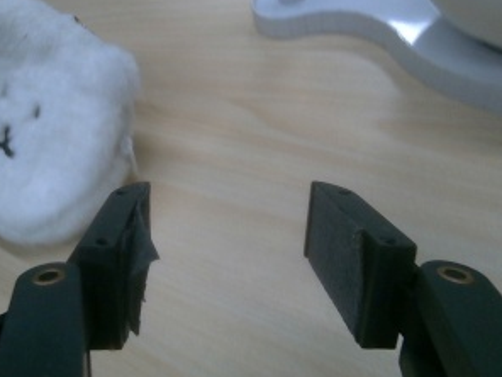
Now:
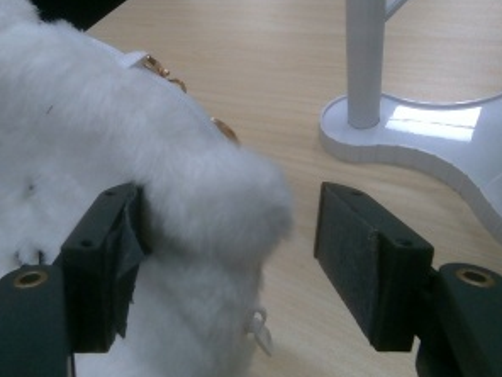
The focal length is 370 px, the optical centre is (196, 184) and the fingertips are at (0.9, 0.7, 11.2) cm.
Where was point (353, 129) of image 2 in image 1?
[284, 5]
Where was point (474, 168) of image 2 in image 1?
[391, 14]
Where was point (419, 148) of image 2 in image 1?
[342, 8]
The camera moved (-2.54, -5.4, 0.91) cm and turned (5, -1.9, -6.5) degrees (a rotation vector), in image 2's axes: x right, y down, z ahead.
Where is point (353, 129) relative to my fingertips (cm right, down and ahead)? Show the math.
Match in image 1: (284, 5)
Lens distortion: small
Corrected for the turn = (284, 5) rotated by (-5, 1.9, 6.5) degrees = (311, 53)
Parallax in y = 53 - 129 = -76 px
Pixels from centre = 53 - 184 = -131 px
Depth = (focal length × move down - pixels from centre × move ahead) / parallax = (370 × (-5.4) - (-131) × 0.91) / (-76) = (-1998 - (-119.21)) / (-76) = -1878.79 / (-76) = 24.7 cm
Right of the camera = (x - centre x) × depth / focal length = (353 - 196) × 24.7 / 370 = 10.5 cm
Down from the camera = (y - centre y) × depth / focal length = (129 - 184) × 24.7 / 370 = -3.7 cm
From the fingertips = (right, down, depth) - fingertips = (10.5, -3.7, 24.7) - (0.9, 0.7, 11.2) = (9.6, -4.4, 13.5) cm
Between the fingers? no
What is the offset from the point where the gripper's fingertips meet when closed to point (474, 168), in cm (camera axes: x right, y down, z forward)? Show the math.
Match in image 1: (391, 14)
Lens distortion: small
Corrected for the turn = (391, 14) rotated by (-5, 1.9, 6.5) degrees = (416, 72)
Parallax in y = 72 - 168 = -96 px
Pixels from centre = 72 - 184 = -112 px
Depth = (focal length × move down - pixels from centre × move ahead) / parallax = (370 × (-5.4) - (-112) × 0.91) / (-96) = (-1998 - (-101.92)) / (-96) = -1896.08 / (-96) = 19.8 cm
Right of the camera = (x - centre x) × depth / focal length = (474 - 196) × 19.8 / 370 = 14.9 cm
Down from the camera = (y - centre y) × depth / focal length = (168 - 184) × 19.8 / 370 = -0.9 cm
From the fingertips = (right, down, depth) - fingertips = (14.9, -0.9, 19.8) - (0.9, 0.7, 11.2) = (14.0, -1.6, 8.6) cm
Between the fingers? no
